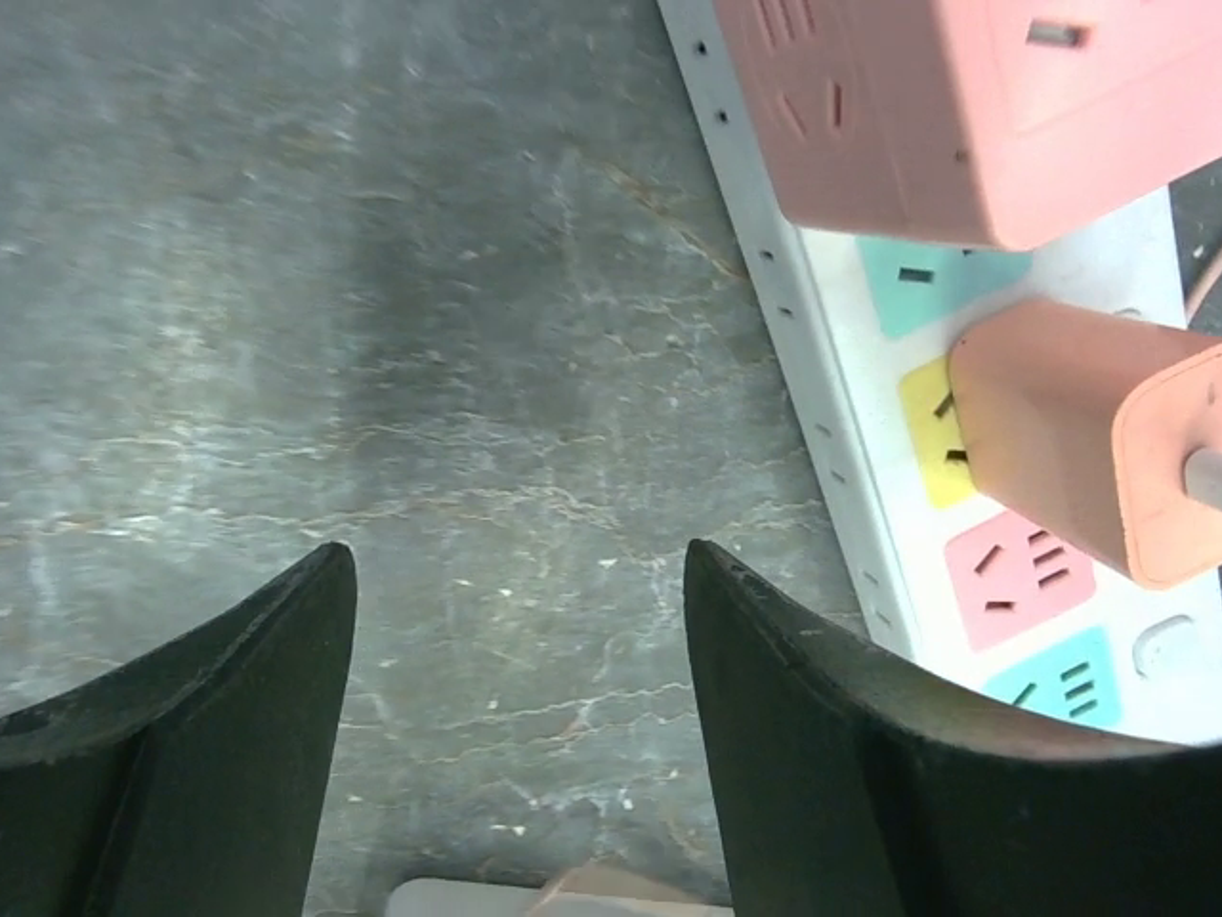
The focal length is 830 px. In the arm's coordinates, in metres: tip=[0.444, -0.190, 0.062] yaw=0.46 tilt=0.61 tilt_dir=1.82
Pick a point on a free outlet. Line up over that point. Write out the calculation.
Free outlet: at (1022, 577)
Where the gripper would land: (487, 483)
Gap right in the image: about 0.121 m
Gap up in the image: about -0.020 m
Image right, in the arm's axes = (cos(yaw), sin(yaw)) = (cos(0.46), sin(0.46)) = (0.896, 0.444)
Image up, in the arm's axes = (-sin(yaw), cos(yaw)) = (-0.444, 0.896)
Move = gap right * image right + gap up * image up = 0.121 * (0.896, 0.444) + (-0.020) * (-0.444, 0.896) = (0.117, 0.036) m
Goal = tip + move = (0.444, -0.190) + (0.117, 0.036) = (0.561, -0.154) m
Distance to move = sqrt(0.117^2 + 0.036^2) = 0.122 m
Lined up before the move (within 0.02 m)? 0.122 >= 0.02, so no
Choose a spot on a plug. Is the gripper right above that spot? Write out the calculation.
Plug: at (1095, 392)
Where the gripper would land: (487, 483)
Gap right in the image: about 0.092 m
Gap up in the image: about 0.033 m
Image right, in the arm's axes = (cos(yaw), sin(yaw)) = (cos(0.46), sin(0.46)) = (0.896, 0.444)
Image up, in the arm's axes = (-sin(yaw), cos(yaw)) = (-0.444, 0.896)
Move = gap right * image right + gap up * image up = 0.092 * (0.896, 0.444) + 0.033 * (-0.444, 0.896) = (0.068, 0.070) m
Goal = tip + move = (0.444, -0.190) + (0.068, 0.070) = (0.512, -0.120) m
Distance to move = sqrt(0.068^2 + 0.070^2) = 0.098 m
Lined up (within 0.02 m)? 0.098 >= 0.02, so no
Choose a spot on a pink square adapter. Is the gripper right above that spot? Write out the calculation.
Pink square adapter: at (967, 123)
Where the gripper would land: (487, 483)
Gap right in the image: about 0.048 m
Gap up in the image: about 0.071 m
Image right, in the arm's axes = (cos(yaw), sin(yaw)) = (cos(0.46), sin(0.46)) = (0.896, 0.444)
Image up, in the arm's axes = (-sin(yaw), cos(yaw)) = (-0.444, 0.896)
Move = gap right * image right + gap up * image up = 0.048 * (0.896, 0.444) + 0.071 * (-0.444, 0.896) = (0.011, 0.085) m
Goal = tip + move = (0.444, -0.190) + (0.011, 0.085) = (0.455, -0.105) m
Distance to move = sqrt(0.011^2 + 0.085^2) = 0.086 m
Lined up (within 0.02 m)? 0.086 >= 0.02, so no
